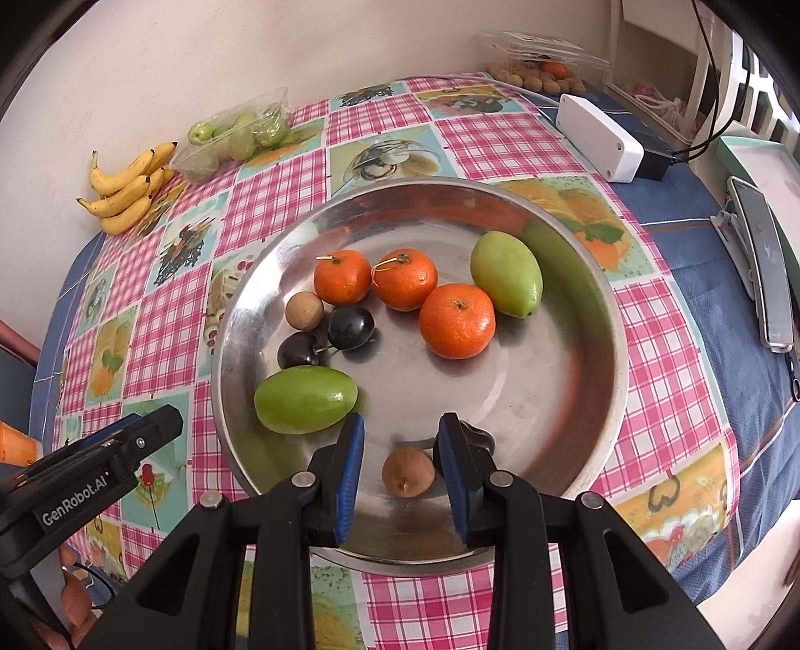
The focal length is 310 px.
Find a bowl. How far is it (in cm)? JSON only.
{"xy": [621, 380], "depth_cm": 11.6}
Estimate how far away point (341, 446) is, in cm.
9.6
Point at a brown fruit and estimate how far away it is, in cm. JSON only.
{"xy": [408, 473], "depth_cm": 13.2}
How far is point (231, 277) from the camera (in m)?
0.23
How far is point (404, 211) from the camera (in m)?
0.20
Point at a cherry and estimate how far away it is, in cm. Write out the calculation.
Pixel: (350, 326)
Opposite edges: (327, 330), (375, 324)
Span in the image = sqrt((375 - 327)^2 + (330 - 324)^2) = 48 px
Physical span: about 2.8 cm
Depth = focal length * physical span / span in the image = 310 * 2.8 / 48 = 18.1 cm
